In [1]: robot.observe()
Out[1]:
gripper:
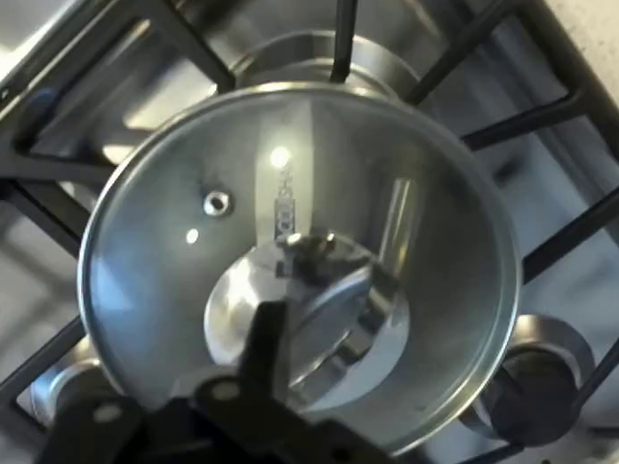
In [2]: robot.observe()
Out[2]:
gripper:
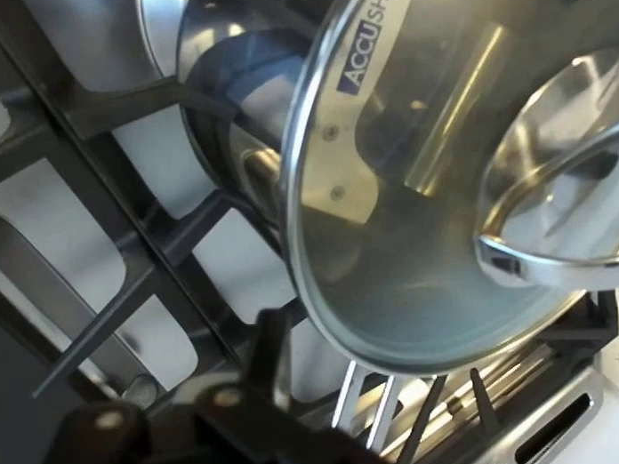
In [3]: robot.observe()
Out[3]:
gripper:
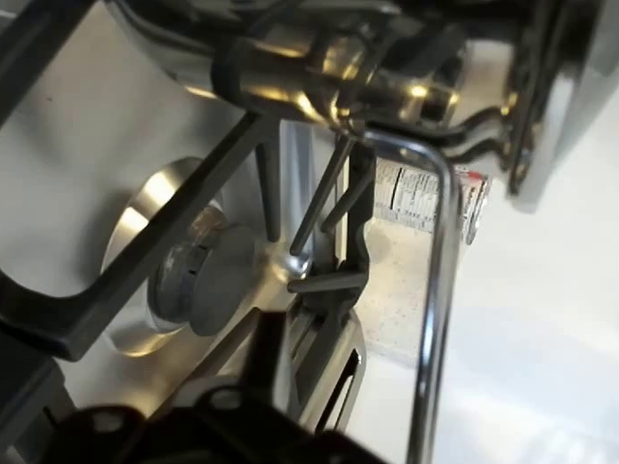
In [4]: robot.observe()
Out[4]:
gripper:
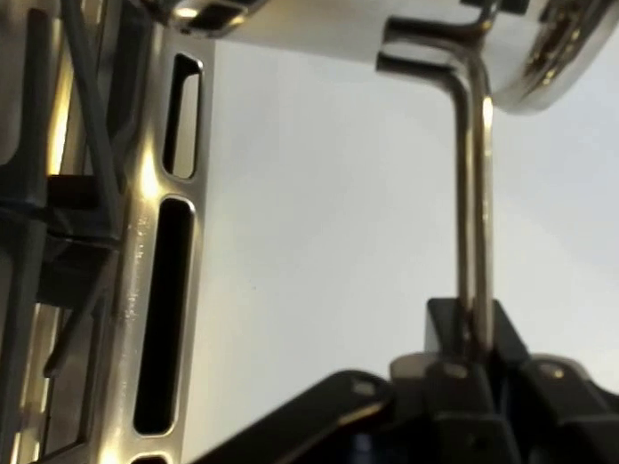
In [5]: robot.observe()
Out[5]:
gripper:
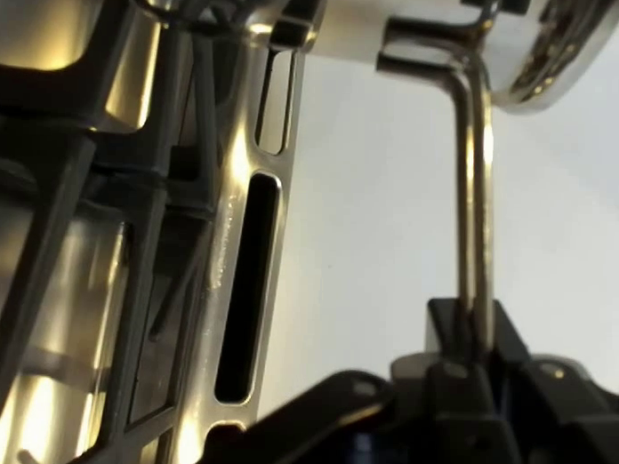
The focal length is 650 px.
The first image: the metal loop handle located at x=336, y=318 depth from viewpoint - 23 centimetres.
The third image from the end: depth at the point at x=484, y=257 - 67 centimetres.
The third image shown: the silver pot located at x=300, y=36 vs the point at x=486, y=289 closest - The silver pot located at x=300, y=36.
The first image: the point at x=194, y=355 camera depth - 26 centimetres.
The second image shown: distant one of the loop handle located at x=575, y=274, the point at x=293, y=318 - The point at x=293, y=318.
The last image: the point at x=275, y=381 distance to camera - 41 centimetres.
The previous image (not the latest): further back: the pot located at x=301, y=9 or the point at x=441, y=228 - The point at x=441, y=228.
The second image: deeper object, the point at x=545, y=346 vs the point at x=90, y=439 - The point at x=545, y=346.
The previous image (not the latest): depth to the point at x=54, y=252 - 33 centimetres.
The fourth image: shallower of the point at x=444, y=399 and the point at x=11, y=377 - The point at x=444, y=399.
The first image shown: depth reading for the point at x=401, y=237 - 25 centimetres.
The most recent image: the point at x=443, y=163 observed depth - 44 centimetres.
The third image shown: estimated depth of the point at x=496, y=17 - 11 centimetres.
